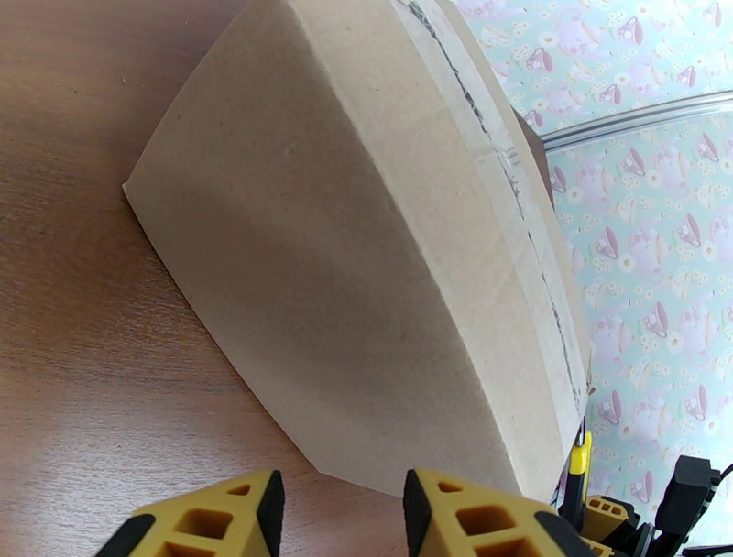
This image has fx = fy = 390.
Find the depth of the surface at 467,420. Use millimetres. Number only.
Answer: 125
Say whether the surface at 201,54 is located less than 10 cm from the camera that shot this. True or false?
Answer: false
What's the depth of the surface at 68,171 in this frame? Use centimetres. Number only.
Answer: 16.8
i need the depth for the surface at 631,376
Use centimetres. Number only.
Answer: 55.7
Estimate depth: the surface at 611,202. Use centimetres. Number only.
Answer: 63.4
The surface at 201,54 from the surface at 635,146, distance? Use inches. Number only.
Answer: 32.0
